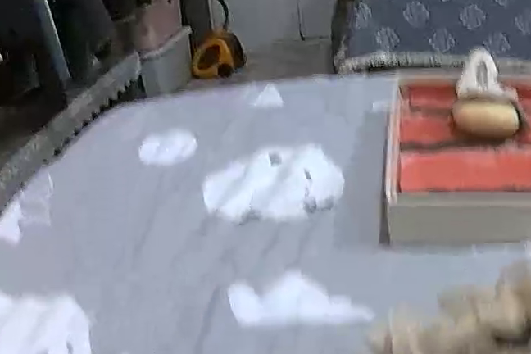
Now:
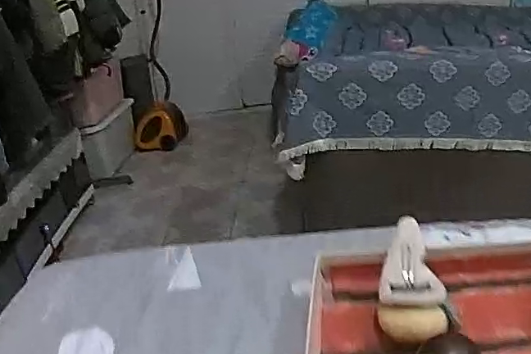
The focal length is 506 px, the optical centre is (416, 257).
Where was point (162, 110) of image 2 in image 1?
[221, 38]
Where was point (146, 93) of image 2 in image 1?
[204, 21]
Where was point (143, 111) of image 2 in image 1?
[201, 39]
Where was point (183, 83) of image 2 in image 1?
[241, 15]
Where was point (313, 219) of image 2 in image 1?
hidden
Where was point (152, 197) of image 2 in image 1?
hidden
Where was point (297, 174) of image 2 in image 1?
hidden
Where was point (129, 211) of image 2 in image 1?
hidden
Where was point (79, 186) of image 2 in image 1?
hidden
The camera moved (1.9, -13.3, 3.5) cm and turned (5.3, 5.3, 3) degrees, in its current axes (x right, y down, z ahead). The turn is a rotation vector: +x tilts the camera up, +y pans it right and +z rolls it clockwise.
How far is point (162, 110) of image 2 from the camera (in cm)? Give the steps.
Same point in image 1: (221, 38)
Lens distortion: too large to triangulate
Depth ≈ 275.3 cm
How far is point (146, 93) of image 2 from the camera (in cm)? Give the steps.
Same point in image 1: (204, 21)
Lens distortion: too large to triangulate
Depth ≈ 276.8 cm
